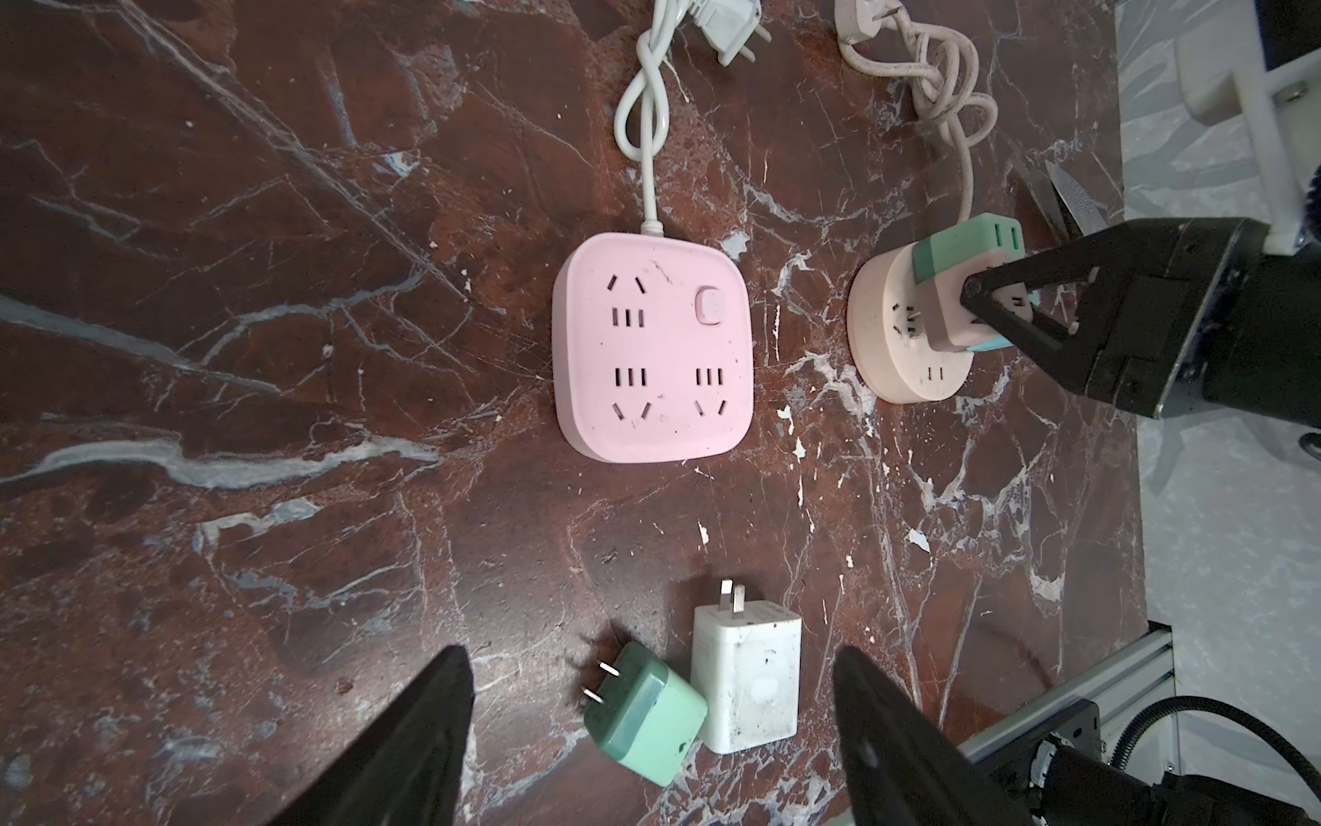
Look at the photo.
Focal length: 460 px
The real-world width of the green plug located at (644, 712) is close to 49 millimetres.
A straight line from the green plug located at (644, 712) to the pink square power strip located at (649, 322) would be 165 millimetres long.
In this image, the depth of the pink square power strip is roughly 213 millimetres.
